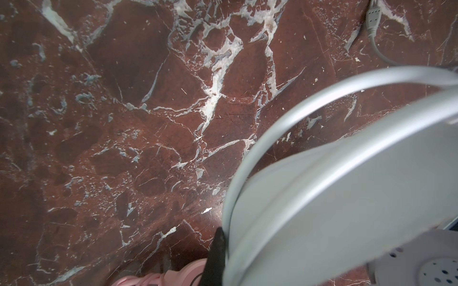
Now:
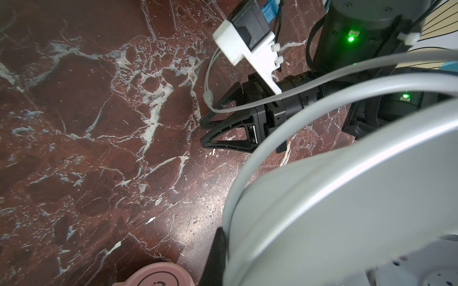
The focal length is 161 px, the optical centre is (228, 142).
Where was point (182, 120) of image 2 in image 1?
[251, 91]
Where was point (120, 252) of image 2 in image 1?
[174, 238]
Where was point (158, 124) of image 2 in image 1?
[221, 95]
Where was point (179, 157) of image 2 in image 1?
[244, 140]
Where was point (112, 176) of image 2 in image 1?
[168, 155]
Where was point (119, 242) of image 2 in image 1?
[174, 228]
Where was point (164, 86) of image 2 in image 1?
[231, 41]
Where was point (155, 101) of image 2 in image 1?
[218, 63]
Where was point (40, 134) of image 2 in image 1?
[99, 102]
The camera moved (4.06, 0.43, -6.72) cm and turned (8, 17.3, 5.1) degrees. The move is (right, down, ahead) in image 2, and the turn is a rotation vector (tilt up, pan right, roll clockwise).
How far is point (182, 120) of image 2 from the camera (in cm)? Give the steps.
In image 1: (251, 91)
Lens distortion: small
With the camera's turn undone = (251, 91) rotated by (-8, -17.3, -5.1) degrees = (199, 115)
Parallax in x = 199 - 182 = 17 px
Pixels from centre = 199 - 228 = -29 px
Depth = (focal length · move right - pixels from centre · move ahead) / parallax = (161 · 4.06 - (-29) · (-6.72)) / 17 = (653.66 - 194.88) / 17 = 458.78 / 17 = 27.0 cm
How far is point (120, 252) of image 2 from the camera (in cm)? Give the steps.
In image 1: (174, 238)
Lens distortion: small, but non-square pixels can throw off triangulation
Estimated depth ≈ 23.1 cm
